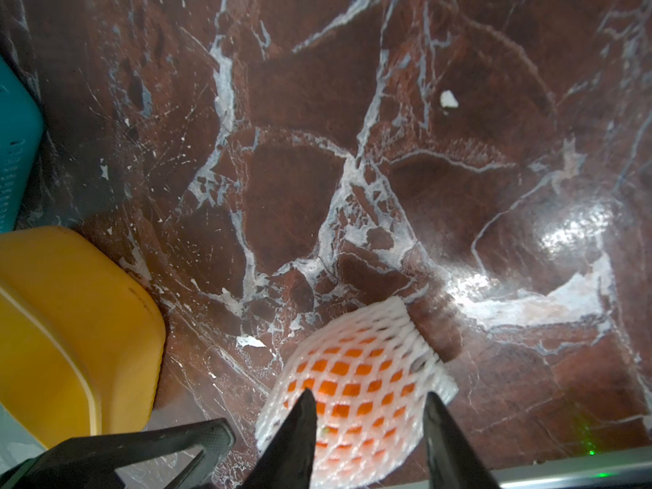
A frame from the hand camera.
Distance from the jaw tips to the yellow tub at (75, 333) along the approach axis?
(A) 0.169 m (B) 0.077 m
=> B
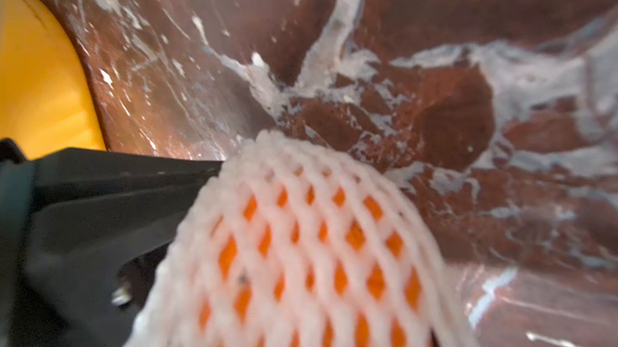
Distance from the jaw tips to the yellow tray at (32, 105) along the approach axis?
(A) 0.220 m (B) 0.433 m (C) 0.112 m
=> C
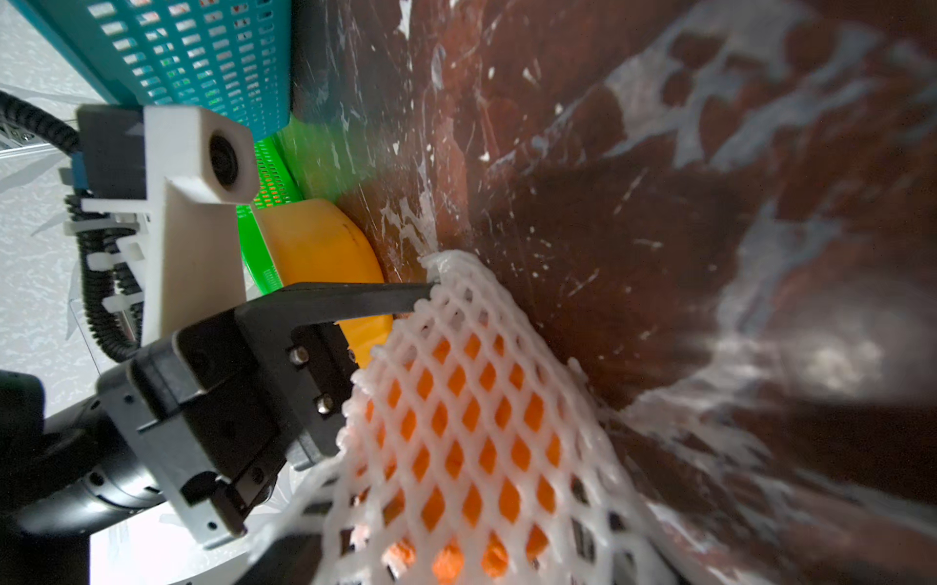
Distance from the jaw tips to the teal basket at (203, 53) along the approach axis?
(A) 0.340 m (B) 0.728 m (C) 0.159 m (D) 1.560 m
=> C
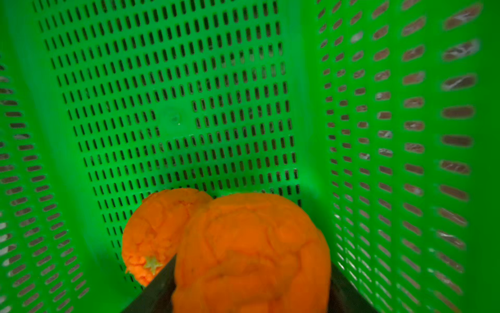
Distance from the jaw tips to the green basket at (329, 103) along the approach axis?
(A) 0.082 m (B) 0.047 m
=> B
